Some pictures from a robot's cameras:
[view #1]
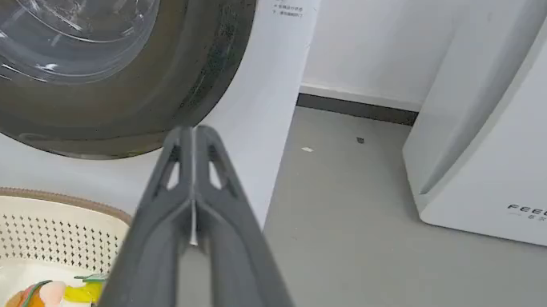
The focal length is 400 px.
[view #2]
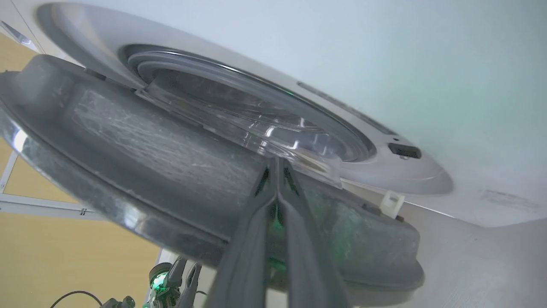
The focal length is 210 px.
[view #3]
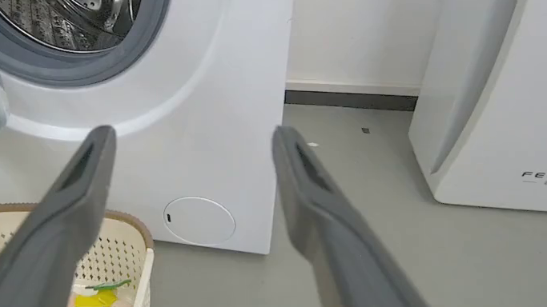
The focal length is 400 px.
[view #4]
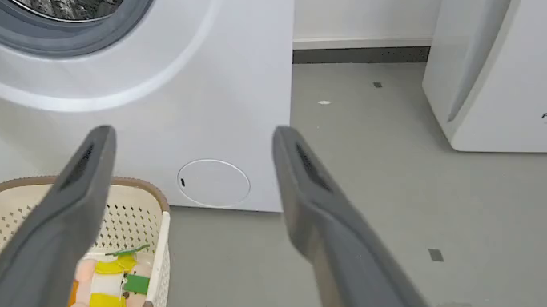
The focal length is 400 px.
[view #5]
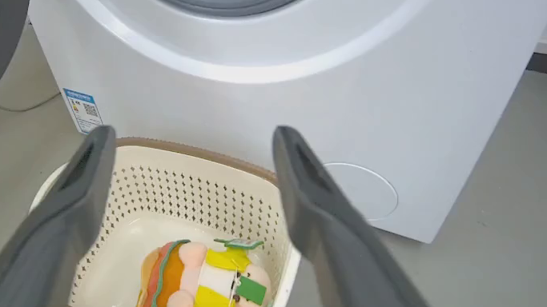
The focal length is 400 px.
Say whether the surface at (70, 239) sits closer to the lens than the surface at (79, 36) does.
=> Yes.
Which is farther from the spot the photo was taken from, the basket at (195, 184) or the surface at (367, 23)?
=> The basket at (195, 184).
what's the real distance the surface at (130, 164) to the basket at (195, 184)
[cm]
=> ~9.8 cm.
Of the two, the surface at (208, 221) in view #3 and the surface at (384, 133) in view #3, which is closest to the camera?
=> The surface at (208, 221) in view #3.
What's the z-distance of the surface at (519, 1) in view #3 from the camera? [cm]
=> ~57.1 cm.
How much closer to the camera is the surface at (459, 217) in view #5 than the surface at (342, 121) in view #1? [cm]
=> 40.9 cm.
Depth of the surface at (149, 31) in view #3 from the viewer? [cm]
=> ~43.7 cm.
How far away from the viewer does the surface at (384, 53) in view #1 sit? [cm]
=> ~97.3 cm.
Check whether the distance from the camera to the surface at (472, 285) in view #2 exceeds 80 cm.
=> No.
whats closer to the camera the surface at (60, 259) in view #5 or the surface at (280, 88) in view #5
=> The surface at (60, 259) in view #5.
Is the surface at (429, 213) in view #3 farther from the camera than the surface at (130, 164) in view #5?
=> Yes.
